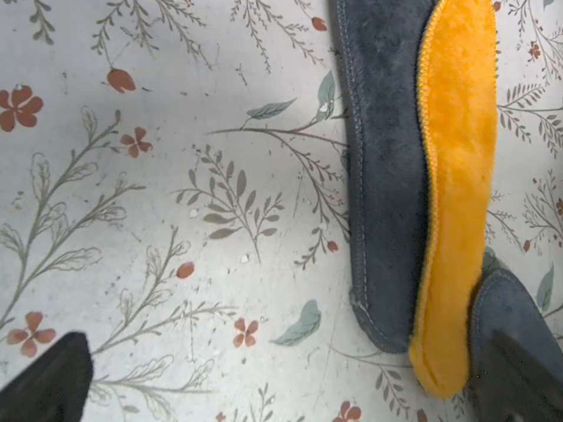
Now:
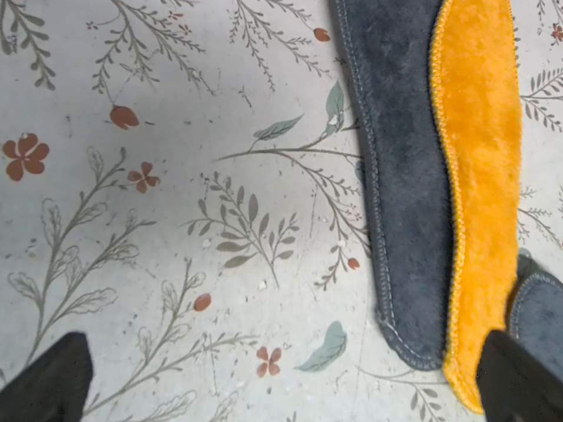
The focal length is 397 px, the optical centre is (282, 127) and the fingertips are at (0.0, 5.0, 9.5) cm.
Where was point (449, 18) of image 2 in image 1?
[439, 23]
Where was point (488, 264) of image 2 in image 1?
[457, 258]
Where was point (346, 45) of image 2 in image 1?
[342, 36]
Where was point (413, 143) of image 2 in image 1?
[397, 137]
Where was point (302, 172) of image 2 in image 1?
[290, 154]
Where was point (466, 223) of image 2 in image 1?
[440, 217]
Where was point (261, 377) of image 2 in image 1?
[237, 347]
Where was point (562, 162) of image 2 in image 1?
[529, 171]
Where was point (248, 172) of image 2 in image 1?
[239, 148]
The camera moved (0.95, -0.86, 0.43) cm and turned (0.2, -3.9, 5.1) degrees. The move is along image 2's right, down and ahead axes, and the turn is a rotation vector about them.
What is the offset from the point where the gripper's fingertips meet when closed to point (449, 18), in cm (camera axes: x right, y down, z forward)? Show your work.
In image 1: (439, 23)
Lens distortion: small
Without the rotation = (439, 23) rotated by (-0.2, 3.9, -5.1) degrees = (461, 6)
Shift in x = 461 - 449 = 12 px
Pixels from centre = 461 - 282 = 179 px
Depth = (focal length × move right - pixels from centre × move ahead) / shift = (397 × 0.95 - 179 × 0.43) / 12 = (377.15 - 76.97) / 12 = 300.18 / 12 = 25.0 cm
Right of the camera ≈ 10.5 cm
Down from the camera ≈ -6.4 cm
Offset = (right, down, depth) - fingertips = (10.5, -6.4, 25.0) - (0.0, 5.0, 9.5) = (10.5, -11.4, 15.5) cm
Between the fingers? no
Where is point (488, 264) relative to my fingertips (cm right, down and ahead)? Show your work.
In image 1: (457, 258)
Lens distortion: small
Without the rotation = (457, 258) rotated by (-0.2, 3.9, -5.1) degrees = (502, 246)
Shift in y = 246 - 264 = -18 px
Pixels from centre = 246 - 127 = 119 px
Depth = (focal length × move down - pixels from centre × move ahead) / shift = (397 × (-0.86) - 119 × 0.43) / (-18) = (-341.42 - 51.17) / (-18) = -392.59 / (-18) = 21.8 cm
Right of the camera ≈ 11.3 cm
Down from the camera ≈ 7.1 cm
Offset = (right, down, depth) - fingertips = (11.3, 7.1, 21.8) - (0.0, 5.0, 9.5) = (11.3, 2.1, 12.3) cm
Between the fingers? no
